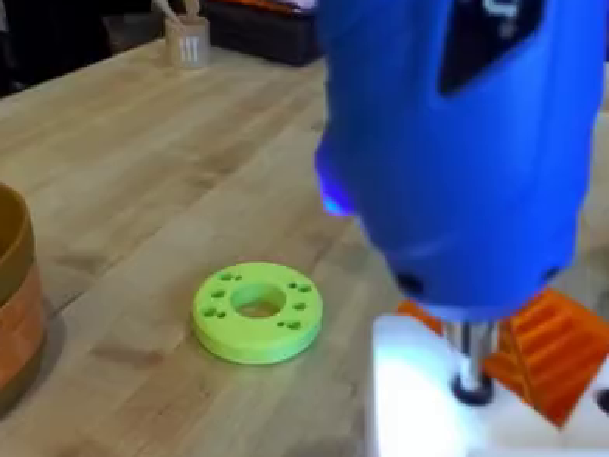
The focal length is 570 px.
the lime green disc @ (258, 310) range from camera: 0.402 m.
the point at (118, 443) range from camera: 0.317 m.
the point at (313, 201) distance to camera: 0.537 m.
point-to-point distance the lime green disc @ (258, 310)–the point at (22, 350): 0.147 m.
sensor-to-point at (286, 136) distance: 0.655 m.
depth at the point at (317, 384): 0.355 m.
